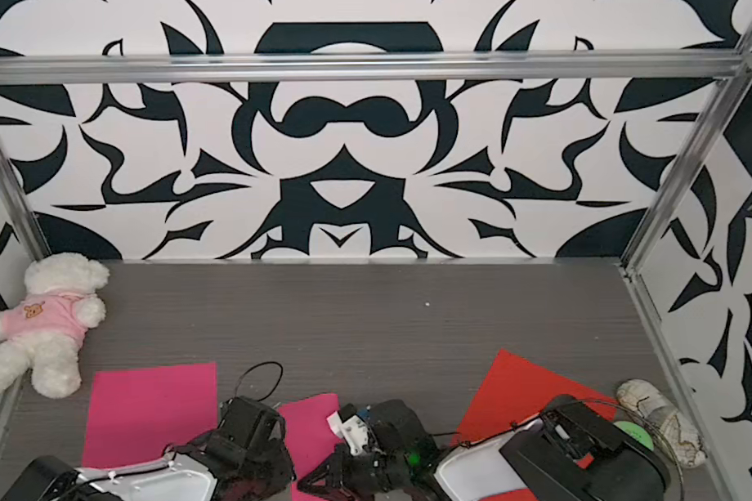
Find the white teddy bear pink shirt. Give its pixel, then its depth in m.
(42, 337), 1.015 m
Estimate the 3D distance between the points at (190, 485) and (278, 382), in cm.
22.0
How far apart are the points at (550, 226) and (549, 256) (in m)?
0.08
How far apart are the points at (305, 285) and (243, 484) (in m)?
0.60
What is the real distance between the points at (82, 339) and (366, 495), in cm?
55.6
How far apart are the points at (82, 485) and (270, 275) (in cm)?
78.8
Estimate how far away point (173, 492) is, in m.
0.60
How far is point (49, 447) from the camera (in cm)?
97.7
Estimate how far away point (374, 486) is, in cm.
84.8
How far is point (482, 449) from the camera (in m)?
0.67
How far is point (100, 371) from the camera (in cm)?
106.1
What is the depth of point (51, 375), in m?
0.94
